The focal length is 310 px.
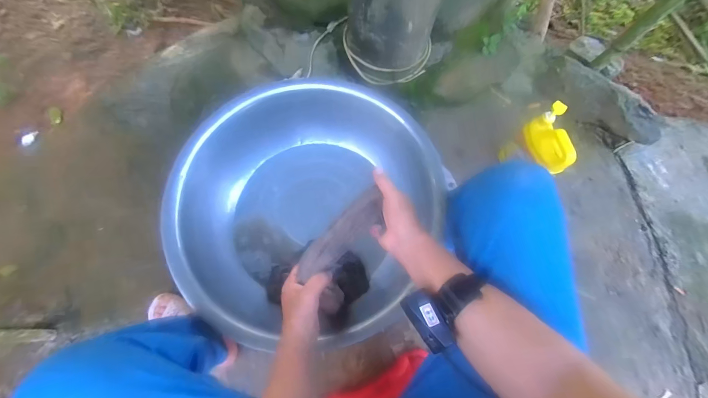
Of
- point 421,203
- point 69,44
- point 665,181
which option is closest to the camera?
point 421,203

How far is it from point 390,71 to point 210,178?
584 mm

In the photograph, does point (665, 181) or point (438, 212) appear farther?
point (665, 181)

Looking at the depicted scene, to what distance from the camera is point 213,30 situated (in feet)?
3.767

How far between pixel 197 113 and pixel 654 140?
4.643 ft

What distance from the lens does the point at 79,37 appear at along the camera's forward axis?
1.668 metres

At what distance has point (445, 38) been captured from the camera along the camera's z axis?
3.349 ft

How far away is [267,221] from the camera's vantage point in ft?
2.907

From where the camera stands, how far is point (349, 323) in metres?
0.724

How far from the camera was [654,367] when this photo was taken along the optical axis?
2.566 ft

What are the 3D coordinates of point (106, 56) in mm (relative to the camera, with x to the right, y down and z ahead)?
(-1187, -681, 1509)

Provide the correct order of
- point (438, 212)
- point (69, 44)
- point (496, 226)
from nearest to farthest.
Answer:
1. point (496, 226)
2. point (438, 212)
3. point (69, 44)

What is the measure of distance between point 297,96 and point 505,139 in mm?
687

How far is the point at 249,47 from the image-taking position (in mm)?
1079

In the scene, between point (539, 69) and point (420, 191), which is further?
point (539, 69)

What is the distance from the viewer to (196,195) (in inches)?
29.55

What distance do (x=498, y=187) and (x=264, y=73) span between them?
0.894 metres

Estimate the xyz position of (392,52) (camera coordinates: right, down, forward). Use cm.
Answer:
(10.7, -40.7, 87.5)

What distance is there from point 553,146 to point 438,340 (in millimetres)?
628

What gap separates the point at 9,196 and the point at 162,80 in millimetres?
565

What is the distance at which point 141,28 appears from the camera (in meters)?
1.650

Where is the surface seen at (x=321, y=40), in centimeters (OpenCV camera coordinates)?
(-10.4, -51.0, 101.1)

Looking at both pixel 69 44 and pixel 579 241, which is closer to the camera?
pixel 579 241
